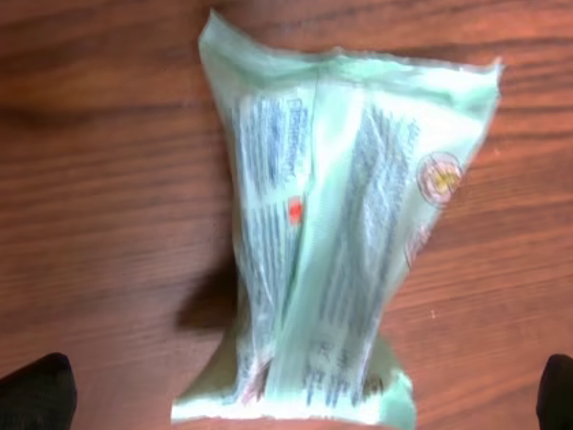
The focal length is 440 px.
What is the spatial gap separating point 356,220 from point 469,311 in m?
0.10

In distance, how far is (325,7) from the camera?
125mm

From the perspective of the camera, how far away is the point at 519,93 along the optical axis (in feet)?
0.48

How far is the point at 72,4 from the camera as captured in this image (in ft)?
0.38

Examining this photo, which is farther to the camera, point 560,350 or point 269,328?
point 560,350

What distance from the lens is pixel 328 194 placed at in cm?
11.2

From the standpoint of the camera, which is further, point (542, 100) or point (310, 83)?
point (542, 100)

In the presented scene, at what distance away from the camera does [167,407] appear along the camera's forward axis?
0.593 ft

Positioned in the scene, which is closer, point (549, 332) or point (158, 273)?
point (158, 273)

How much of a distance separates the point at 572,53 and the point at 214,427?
0.650ft

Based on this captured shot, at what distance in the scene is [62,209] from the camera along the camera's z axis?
137 millimetres

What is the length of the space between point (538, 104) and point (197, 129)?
11.4 centimetres

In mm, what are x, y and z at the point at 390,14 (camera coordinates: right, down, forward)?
(30, -58, 128)

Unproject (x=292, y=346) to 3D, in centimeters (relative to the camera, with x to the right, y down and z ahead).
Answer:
(0.2, 3.8, 12.9)

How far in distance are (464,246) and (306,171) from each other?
0.304 ft

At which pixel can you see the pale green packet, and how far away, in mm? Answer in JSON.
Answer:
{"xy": [339, 209], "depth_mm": 114}

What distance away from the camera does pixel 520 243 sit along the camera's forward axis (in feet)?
0.57

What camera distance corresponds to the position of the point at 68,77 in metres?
0.12
